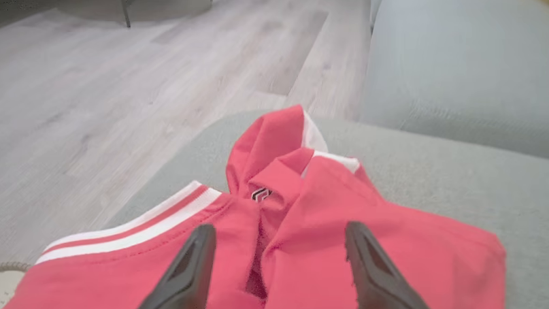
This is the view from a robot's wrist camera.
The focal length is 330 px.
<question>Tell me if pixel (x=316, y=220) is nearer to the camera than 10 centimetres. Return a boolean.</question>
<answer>false</answer>
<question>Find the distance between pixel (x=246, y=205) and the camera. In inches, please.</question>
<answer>6.7 inches</answer>
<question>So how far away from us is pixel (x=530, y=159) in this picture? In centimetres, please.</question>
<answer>34.4 centimetres</answer>
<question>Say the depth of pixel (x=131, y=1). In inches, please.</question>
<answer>81.1 inches</answer>
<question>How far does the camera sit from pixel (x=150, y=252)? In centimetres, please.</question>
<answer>14.9 centimetres</answer>
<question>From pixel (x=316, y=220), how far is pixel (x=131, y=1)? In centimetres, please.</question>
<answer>226.9 centimetres</answer>
